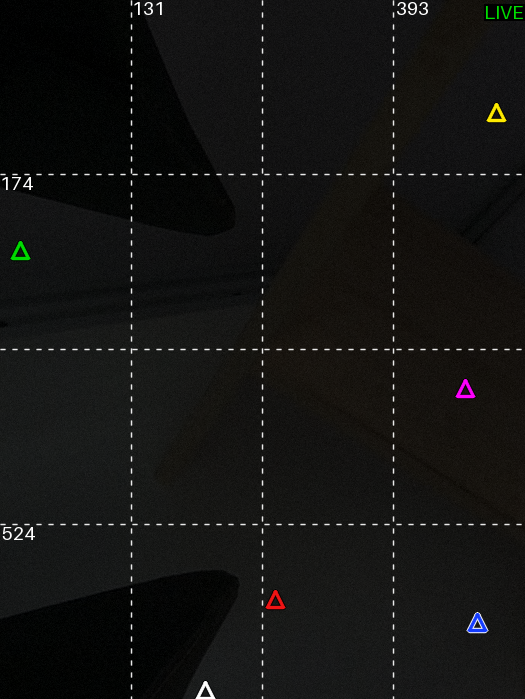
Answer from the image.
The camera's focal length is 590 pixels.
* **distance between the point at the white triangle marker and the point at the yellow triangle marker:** 0.62 meters.
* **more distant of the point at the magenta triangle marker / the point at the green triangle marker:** The point at the green triangle marker.
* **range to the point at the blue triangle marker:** 0.52 meters.
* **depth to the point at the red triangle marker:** 0.47 meters.
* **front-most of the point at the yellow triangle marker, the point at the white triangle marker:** The point at the white triangle marker.
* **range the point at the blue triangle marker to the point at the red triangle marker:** 0.20 meters.
